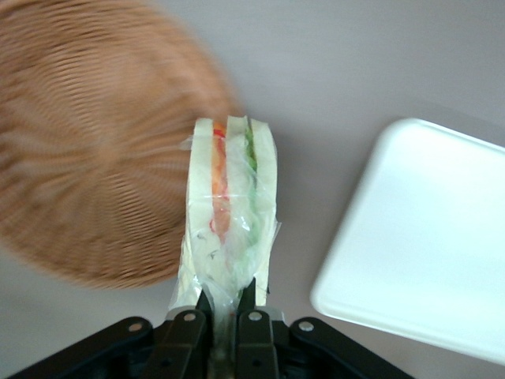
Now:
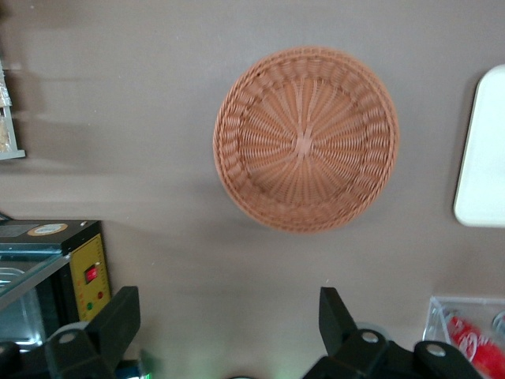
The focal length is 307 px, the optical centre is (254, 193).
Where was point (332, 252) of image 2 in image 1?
[146, 304]
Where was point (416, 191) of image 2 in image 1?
[271, 257]
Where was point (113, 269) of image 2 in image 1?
out of view
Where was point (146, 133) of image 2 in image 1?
out of view
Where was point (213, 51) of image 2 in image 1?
out of view
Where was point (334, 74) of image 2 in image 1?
[167, 54]
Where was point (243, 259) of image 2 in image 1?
[17, 286]
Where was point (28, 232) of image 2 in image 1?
out of view
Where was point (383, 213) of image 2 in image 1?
hidden
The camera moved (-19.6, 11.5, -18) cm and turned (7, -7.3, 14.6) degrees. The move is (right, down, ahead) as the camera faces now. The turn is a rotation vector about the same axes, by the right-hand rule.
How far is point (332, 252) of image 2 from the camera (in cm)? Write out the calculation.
Match in image 1: (146, 304)
Lens distortion: small
Without the rotation = (146, 304) rotated by (-7, 7.3, -14.6) degrees = (220, 364)
Shift in x = 220 - 332 = -112 px
Pixels from centre = 220 - 254 = -34 px
Depth = (focal length * move right - pixels from centre * move ahead) / shift = (307 * (-19.6) - (-34) * (-18)) / (-112) = (-6017.2 - 612) / (-112) = -6629.2 / (-112) = 59.2 cm
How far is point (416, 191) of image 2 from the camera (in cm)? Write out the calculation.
Match in image 1: (271, 257)
Lens distortion: small
Without the rotation = (271, 257) rotated by (-7, 7.3, -14.6) degrees = (333, 287)
Shift in y = 287 - 191 = 96 px
Pixels from centre = 287 - 193 = 94 px
Depth = (focal length * move down - pixels from centre * move ahead) / shift = (307 * 11.5 - 94 * (-18)) / 96 = (3530.5 - (-1692)) / 96 = 5222.5 / 96 = 54.4 cm
